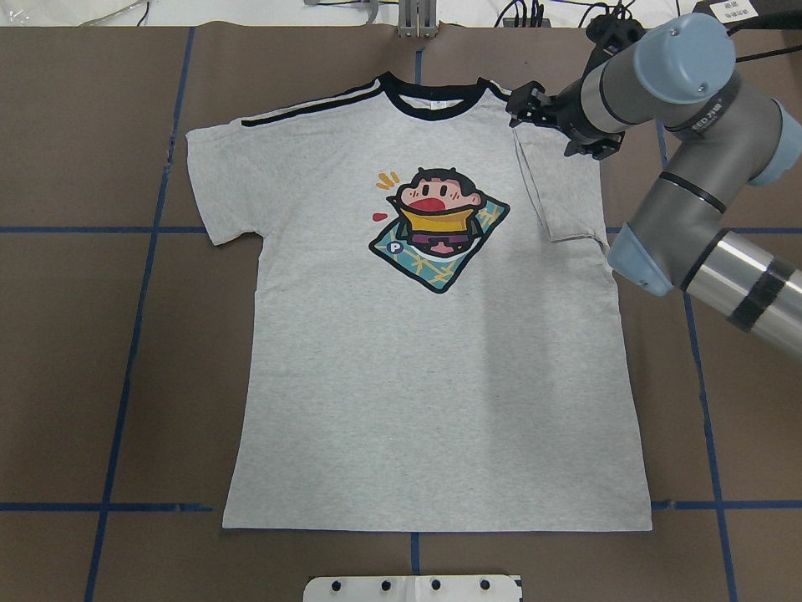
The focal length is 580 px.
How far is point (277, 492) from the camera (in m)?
0.759
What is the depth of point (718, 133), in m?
0.560
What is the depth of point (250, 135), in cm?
94.6
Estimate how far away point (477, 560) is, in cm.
73.5
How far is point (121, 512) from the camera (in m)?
0.752
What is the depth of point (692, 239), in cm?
57.4
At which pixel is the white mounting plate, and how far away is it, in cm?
(465, 588), 71.1 cm
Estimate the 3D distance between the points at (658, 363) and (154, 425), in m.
0.703
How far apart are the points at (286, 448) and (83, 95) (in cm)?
69.6
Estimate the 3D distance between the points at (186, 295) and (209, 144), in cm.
25.8
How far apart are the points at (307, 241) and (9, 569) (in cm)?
56.4
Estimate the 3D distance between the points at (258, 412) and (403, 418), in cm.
19.8
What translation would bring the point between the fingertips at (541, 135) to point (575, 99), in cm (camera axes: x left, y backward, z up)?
-0.7, 16.3, -0.7
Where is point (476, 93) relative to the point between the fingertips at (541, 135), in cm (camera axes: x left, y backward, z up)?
8.0, -15.6, 11.4
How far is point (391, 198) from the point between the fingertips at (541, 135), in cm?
24.6
